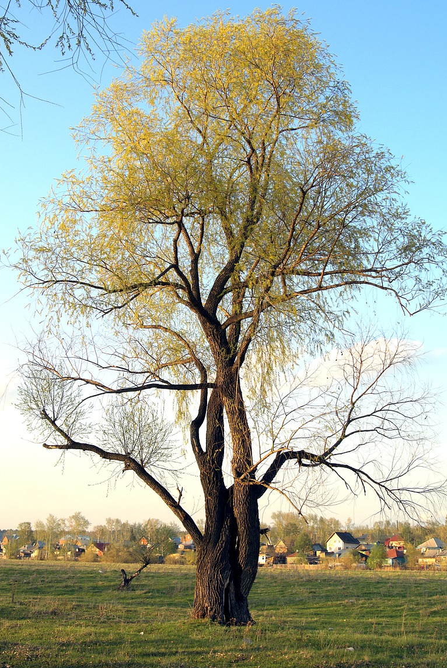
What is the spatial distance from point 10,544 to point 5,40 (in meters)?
55.9

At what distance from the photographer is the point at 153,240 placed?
35.2ft

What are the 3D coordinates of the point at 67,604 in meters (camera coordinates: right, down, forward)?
(-3.70, 6.44, 13.99)

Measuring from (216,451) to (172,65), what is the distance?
23.7 feet

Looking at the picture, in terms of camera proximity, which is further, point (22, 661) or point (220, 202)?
point (220, 202)

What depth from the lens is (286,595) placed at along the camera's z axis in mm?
21035

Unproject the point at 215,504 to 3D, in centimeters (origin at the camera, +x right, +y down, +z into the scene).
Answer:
(-16, 314, 1079)

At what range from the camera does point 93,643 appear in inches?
333

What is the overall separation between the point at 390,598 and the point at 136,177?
682 inches

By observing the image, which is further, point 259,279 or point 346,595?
point 346,595

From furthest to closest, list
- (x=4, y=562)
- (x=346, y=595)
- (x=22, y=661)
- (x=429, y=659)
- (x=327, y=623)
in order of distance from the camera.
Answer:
(x=4, y=562) → (x=346, y=595) → (x=327, y=623) → (x=429, y=659) → (x=22, y=661)

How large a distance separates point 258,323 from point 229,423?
1859 millimetres

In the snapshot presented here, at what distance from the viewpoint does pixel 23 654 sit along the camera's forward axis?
7504 mm

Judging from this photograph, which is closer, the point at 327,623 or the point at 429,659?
the point at 429,659

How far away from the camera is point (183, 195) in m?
9.76

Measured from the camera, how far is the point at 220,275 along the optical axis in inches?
438

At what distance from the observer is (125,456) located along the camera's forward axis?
1153cm

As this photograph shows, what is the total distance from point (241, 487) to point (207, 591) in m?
1.96

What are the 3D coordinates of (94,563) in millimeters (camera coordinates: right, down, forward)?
(-8308, 14740, 37812)

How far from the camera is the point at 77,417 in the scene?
1243 cm

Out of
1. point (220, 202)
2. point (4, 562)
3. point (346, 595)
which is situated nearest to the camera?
point (220, 202)

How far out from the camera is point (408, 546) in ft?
158

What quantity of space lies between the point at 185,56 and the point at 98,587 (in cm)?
1846
